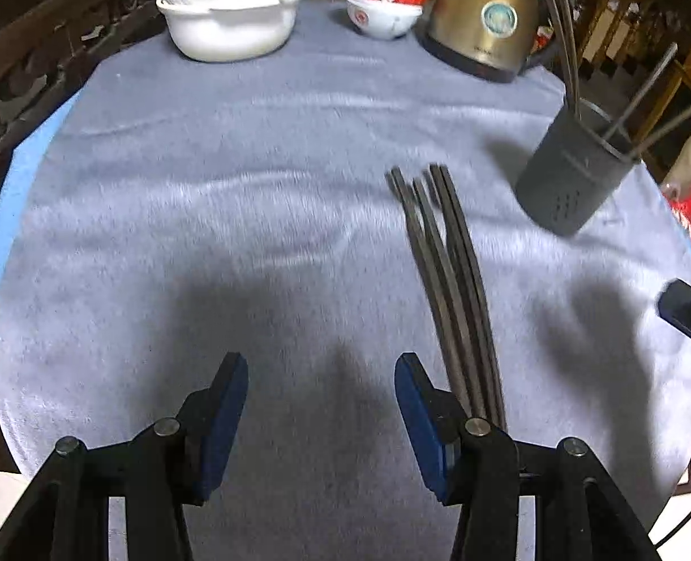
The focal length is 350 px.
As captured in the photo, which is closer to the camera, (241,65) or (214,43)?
(214,43)

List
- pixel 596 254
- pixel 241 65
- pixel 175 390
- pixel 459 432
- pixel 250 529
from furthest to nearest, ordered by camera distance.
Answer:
pixel 241 65 > pixel 596 254 > pixel 175 390 > pixel 250 529 > pixel 459 432

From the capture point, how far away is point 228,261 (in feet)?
0.670

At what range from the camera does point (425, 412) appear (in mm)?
86

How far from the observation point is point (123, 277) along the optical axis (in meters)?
0.186

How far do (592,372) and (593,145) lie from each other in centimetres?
16.3

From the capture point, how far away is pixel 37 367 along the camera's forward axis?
14.4 cm

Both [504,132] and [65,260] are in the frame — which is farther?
[504,132]

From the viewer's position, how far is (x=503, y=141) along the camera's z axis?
0.326 meters

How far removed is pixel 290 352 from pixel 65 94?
0.440m

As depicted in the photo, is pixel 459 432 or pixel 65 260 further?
pixel 65 260

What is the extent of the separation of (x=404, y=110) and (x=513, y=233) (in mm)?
167

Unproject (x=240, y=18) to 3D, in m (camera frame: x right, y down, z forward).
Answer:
(-0.105, -0.275, 0.276)

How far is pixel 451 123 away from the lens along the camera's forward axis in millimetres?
323

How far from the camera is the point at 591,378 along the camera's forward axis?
0.667 feet

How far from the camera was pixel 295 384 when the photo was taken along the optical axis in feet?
0.576

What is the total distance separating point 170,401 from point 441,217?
21.6cm

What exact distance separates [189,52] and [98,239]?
27.1 cm

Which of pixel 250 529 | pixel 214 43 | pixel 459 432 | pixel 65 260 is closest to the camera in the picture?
pixel 459 432

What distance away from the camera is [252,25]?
0.293m

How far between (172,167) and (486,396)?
0.271m

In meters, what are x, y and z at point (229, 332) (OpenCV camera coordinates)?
(-0.064, 0.029, 0.183)

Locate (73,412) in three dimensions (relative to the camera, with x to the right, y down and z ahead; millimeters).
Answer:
(-150, 76, 140)
